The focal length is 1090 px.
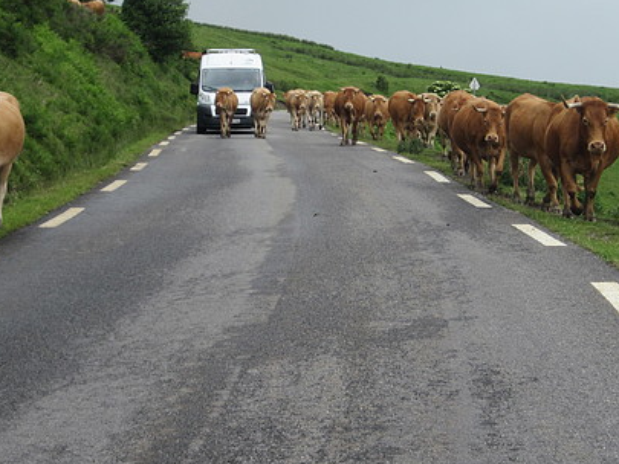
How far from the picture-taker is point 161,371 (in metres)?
5.98

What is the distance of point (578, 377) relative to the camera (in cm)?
574

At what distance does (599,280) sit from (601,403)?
3592mm

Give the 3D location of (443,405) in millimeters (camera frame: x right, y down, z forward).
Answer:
(651, 839, 5287)

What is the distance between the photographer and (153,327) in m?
7.12

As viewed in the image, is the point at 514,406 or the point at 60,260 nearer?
the point at 514,406

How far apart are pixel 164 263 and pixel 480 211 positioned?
207 inches

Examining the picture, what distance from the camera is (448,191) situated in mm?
16276

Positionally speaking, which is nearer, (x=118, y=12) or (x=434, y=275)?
(x=434, y=275)

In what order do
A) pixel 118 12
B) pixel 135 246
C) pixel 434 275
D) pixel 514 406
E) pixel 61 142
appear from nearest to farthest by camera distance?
1. pixel 514 406
2. pixel 434 275
3. pixel 135 246
4. pixel 61 142
5. pixel 118 12

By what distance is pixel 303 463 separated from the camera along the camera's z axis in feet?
14.7

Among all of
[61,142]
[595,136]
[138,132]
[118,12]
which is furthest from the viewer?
[118,12]

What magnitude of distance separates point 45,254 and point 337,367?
5070 mm

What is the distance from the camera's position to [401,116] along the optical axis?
30.2 meters

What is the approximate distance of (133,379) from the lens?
5838 mm

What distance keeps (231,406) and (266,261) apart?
4429 millimetres

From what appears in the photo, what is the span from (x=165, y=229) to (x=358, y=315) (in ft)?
16.3

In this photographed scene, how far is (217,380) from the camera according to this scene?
5.75 meters

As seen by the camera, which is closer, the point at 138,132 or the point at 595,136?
the point at 595,136

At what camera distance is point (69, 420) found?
5116 millimetres

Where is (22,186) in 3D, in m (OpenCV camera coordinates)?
(-4.28, -0.67, 16.25)

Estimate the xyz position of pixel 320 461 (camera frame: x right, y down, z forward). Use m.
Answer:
(0.04, 0.95, 4.50)

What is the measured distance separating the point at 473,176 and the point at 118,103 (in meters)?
18.2
